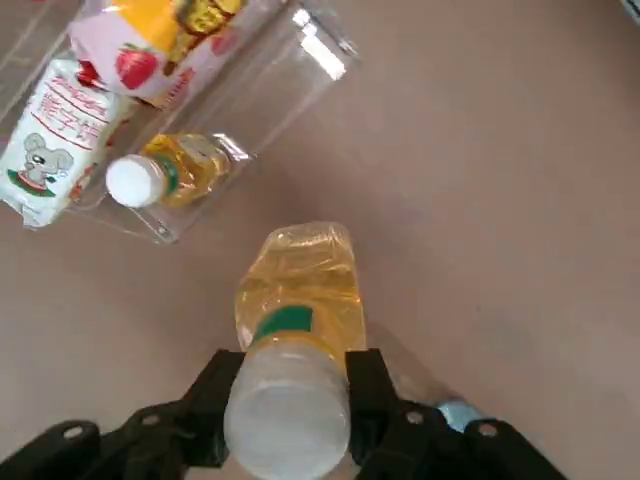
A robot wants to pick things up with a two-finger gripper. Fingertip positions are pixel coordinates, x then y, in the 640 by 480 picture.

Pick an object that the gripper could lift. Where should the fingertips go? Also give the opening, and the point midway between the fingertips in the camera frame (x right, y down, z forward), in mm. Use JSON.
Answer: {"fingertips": [[143, 139], [165, 211]], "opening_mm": 63, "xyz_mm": [-146, -59, 335]}

